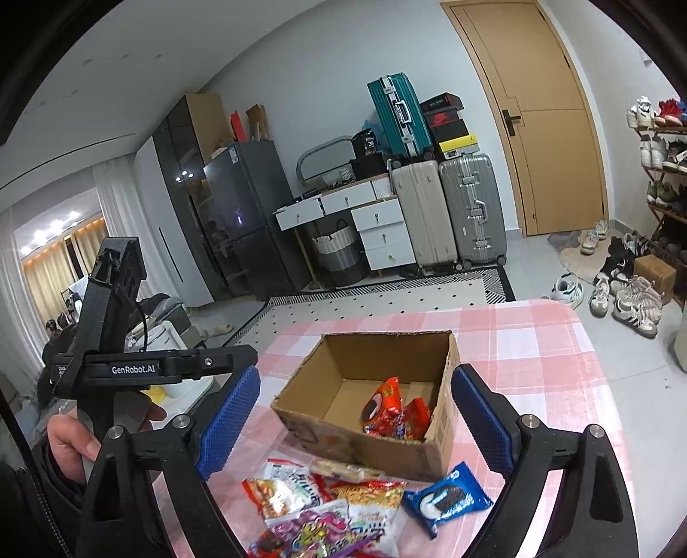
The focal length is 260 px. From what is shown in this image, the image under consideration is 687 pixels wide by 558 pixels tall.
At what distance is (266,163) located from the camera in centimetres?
234.1

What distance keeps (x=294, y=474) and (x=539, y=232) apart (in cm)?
275.0

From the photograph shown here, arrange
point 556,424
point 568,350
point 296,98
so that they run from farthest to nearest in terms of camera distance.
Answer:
point 296,98 → point 568,350 → point 556,424

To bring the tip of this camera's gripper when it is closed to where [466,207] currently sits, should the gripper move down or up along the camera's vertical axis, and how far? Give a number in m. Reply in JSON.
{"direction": "up", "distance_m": 0.687}

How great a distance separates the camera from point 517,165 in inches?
73.51

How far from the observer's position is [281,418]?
1.078 ft

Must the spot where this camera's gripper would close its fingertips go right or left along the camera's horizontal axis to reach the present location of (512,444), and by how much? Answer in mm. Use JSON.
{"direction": "right", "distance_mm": 45}

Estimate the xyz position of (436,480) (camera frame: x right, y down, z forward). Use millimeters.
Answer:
(99, 223, 253)

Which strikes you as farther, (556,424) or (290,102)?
(290,102)

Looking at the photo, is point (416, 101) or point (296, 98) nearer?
point (416, 101)

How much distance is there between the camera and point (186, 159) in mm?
2355

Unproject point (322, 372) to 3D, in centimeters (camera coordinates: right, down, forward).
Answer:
(-5.6, 12.8, 43.5)

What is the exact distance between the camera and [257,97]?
7.200 ft

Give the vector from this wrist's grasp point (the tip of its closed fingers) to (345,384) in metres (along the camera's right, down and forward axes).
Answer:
(-0.020, 0.127, 0.347)

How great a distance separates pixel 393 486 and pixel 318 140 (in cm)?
275.6

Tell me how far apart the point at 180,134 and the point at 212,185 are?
38.51 inches

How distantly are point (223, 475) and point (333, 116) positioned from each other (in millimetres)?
2740

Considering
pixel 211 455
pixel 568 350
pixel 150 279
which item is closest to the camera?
pixel 211 455

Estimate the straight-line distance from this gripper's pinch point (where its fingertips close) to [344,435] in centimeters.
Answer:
18.4

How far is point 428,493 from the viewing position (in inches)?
8.91

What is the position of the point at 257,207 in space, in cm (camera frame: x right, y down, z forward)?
(-93.0, -85.2, 229.1)

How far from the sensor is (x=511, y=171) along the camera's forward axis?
192.2 centimetres

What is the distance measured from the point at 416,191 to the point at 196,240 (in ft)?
8.946

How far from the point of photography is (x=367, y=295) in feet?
7.183

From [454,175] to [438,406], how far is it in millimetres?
1823

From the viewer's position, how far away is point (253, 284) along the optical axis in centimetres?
283.2

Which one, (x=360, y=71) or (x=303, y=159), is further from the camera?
(x=303, y=159)
